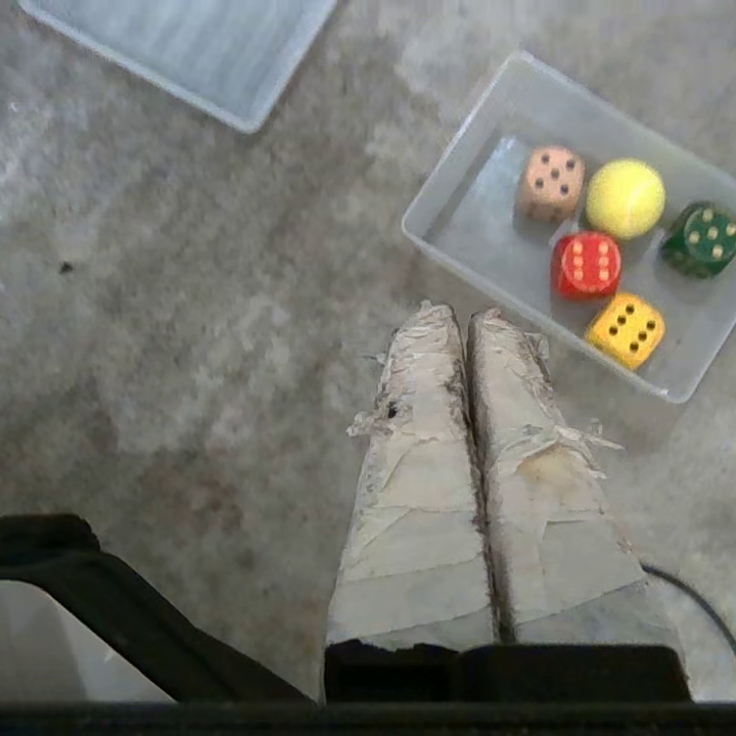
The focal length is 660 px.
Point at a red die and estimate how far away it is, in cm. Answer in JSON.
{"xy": [588, 266], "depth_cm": 52.9}
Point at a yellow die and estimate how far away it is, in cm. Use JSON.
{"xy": [626, 328], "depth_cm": 52.2}
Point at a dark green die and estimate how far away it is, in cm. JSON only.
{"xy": [702, 239], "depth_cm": 52.3}
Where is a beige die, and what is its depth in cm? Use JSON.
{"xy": [549, 182], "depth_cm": 53.5}
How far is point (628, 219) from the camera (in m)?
0.527
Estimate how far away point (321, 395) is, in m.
0.584
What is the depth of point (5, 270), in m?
0.607
